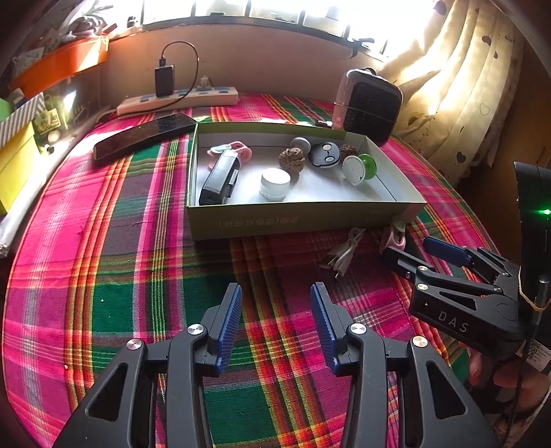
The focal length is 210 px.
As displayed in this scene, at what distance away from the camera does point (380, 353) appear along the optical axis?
0.061m

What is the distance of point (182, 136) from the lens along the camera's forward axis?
255mm

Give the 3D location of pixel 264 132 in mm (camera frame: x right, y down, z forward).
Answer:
(-13, -126, 242)

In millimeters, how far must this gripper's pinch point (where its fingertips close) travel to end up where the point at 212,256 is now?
53

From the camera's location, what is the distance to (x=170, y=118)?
0.270 metres

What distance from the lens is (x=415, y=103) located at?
49.9 cm

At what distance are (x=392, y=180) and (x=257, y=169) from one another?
0.570 ft

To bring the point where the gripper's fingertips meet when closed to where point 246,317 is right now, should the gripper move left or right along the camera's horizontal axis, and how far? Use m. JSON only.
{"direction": "left", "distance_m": 0.018}

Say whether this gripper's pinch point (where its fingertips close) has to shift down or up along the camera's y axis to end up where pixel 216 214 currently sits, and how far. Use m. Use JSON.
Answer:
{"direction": "up", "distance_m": 0.048}

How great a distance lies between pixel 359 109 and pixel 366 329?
335 mm

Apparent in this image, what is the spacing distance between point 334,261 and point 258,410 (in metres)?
0.116

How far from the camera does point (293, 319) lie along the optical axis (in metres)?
0.132

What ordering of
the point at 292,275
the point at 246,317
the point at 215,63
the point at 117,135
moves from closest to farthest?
the point at 246,317
the point at 292,275
the point at 117,135
the point at 215,63

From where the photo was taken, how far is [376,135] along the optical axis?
315 millimetres

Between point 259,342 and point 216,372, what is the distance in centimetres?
5.9

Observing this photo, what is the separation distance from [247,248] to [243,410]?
114mm

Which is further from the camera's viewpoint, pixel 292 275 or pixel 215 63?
pixel 215 63

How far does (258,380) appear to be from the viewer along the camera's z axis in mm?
103

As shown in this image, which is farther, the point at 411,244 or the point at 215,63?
the point at 215,63

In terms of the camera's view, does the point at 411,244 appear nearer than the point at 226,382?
No

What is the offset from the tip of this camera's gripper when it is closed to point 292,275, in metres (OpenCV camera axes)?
(0.013, -0.005, 0.022)

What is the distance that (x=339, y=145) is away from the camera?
0.917 feet

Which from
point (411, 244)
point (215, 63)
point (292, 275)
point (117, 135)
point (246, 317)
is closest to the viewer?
point (246, 317)

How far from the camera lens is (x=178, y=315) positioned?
11.9 cm

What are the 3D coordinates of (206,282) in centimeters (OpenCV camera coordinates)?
(-4.7, 3.3, 13.8)

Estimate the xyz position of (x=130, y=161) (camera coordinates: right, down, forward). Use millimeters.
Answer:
(-178, -90, 206)

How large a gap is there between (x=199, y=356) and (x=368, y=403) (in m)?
0.060
